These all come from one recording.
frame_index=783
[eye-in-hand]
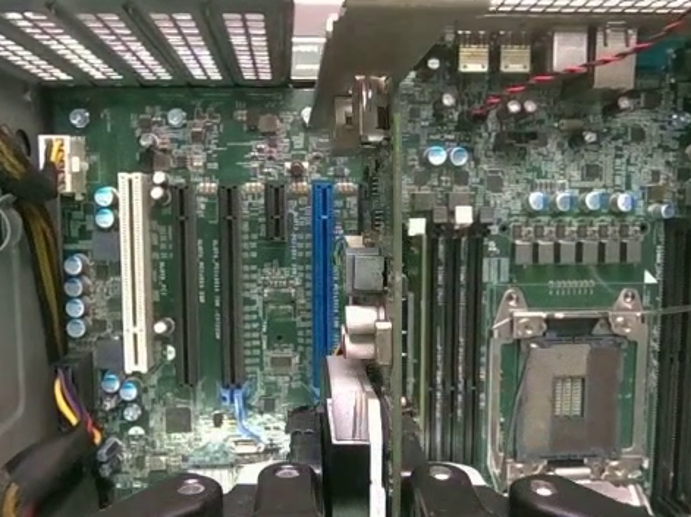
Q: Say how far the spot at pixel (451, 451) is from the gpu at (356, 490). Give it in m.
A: ~0.166 m
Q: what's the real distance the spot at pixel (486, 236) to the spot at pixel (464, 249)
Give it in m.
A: ~0.015 m
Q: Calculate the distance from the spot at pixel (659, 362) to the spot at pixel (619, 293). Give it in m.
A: ~0.039 m
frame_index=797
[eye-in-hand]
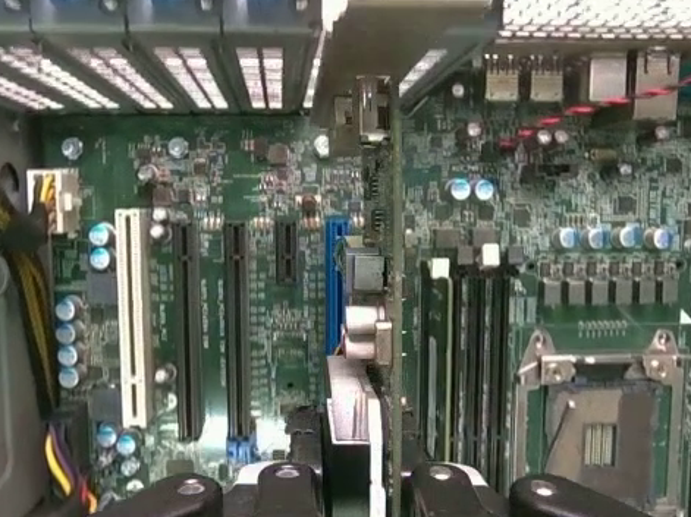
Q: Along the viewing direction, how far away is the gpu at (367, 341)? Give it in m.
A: ~0.135 m
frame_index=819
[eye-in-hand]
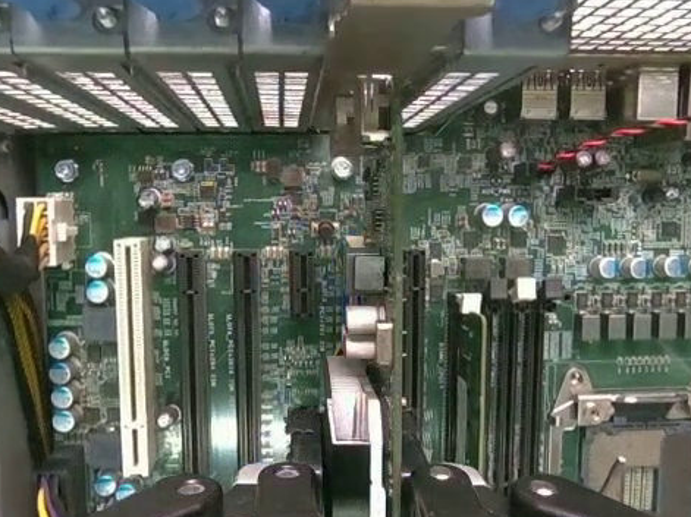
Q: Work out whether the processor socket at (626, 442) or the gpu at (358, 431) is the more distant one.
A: the processor socket
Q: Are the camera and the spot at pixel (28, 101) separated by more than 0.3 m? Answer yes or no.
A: no
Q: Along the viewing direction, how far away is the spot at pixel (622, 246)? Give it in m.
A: ~0.230 m
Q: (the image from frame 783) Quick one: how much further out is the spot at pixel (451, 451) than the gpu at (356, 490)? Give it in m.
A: ~0.153 m
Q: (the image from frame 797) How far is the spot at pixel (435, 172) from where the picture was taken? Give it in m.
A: ~0.242 m
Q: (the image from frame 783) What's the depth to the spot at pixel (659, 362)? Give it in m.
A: ~0.280 m
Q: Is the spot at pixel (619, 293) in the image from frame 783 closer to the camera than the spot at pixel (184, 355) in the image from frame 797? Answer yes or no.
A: no
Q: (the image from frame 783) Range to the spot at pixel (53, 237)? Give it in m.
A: ~0.234 m
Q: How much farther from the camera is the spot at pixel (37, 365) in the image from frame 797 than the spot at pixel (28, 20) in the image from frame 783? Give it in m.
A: 0.063 m
